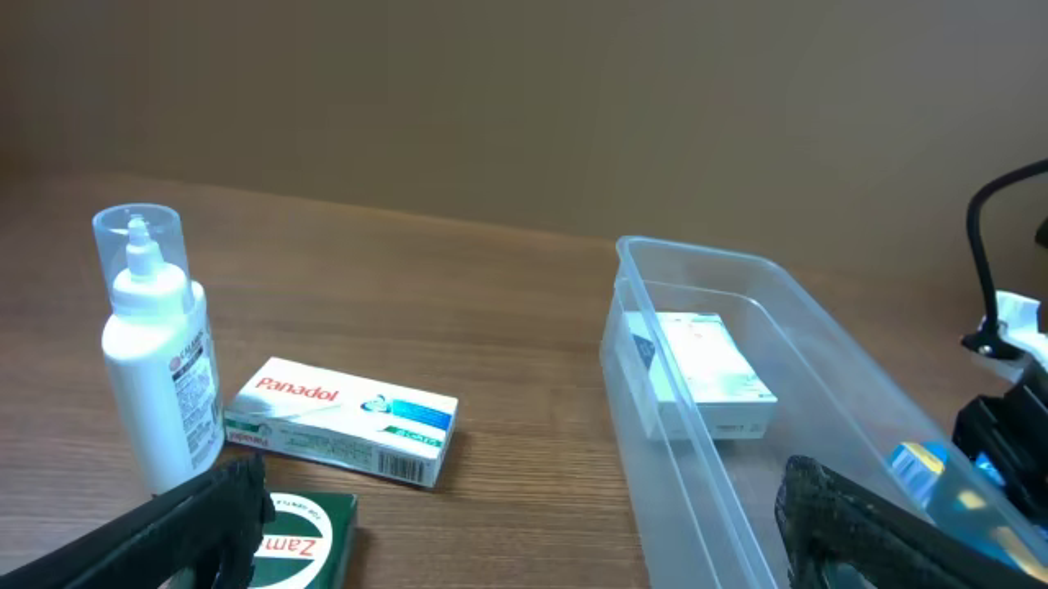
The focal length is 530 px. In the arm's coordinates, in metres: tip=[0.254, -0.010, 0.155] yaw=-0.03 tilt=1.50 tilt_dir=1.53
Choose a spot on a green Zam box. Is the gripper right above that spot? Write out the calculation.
Green Zam box: at (302, 537)
Going straight down, the gripper lands: below the image
Error right in the image: about -0.071 m
Error up in the image: about 0.078 m
Image right, in the arm's axes = (cos(yaw), sin(yaw)) = (cos(-0.03), sin(-0.03)) = (1.000, -0.030)
Image up, in the arm's axes = (-sin(yaw), cos(yaw)) = (0.030, 1.000)
Move = error right * image right + error up * image up = -0.071 * (1.000, -0.030) + 0.078 * (0.030, 1.000) = (-0.069, 0.080) m
Goal = tip + move = (0.254, -0.010) + (-0.069, 0.080) = (0.185, 0.070) m
Distance to move = sqrt((-0.069)^2 + 0.080^2) = 0.106 m
Lined up (within 0.02 m)? 0.106 >= 0.02, so no
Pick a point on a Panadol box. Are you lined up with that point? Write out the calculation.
Panadol box: at (344, 421)
Going straight down, the gripper lands: below the image
Error right in the image: about -0.073 m
Error up in the image: about 0.148 m
Image right, in the arm's axes = (cos(yaw), sin(yaw)) = (cos(-0.03), sin(-0.03)) = (1.000, -0.030)
Image up, in the arm's axes = (-sin(yaw), cos(yaw)) = (0.030, 1.000)
Move = error right * image right + error up * image up = -0.073 * (1.000, -0.030) + 0.148 * (0.030, 1.000) = (-0.069, 0.150) m
Goal = tip + move = (0.254, -0.010) + (-0.069, 0.150) = (0.185, 0.140) m
Distance to move = sqrt((-0.069)^2 + 0.150^2) = 0.165 m
Lined up (within 0.02 m)? 0.165 >= 0.02, so no
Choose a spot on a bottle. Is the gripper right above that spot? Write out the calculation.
Bottle: at (154, 368)
Going straight down, the gripper lands: below the image
Error right in the image: about -0.142 m
Error up in the image: about 0.110 m
Image right, in the arm's axes = (cos(yaw), sin(yaw)) = (cos(-0.03), sin(-0.03)) = (1.000, -0.030)
Image up, in the arm's axes = (-sin(yaw), cos(yaw)) = (0.030, 1.000)
Move = error right * image right + error up * image up = -0.142 * (1.000, -0.030) + 0.110 * (0.030, 1.000) = (-0.139, 0.114) m
Goal = tip + move = (0.254, -0.010) + (-0.139, 0.114) = (0.115, 0.104) m
Distance to move = sqrt((-0.139)^2 + 0.114^2) = 0.180 m
Lined up (within 0.02 m)? 0.180 >= 0.02, so no
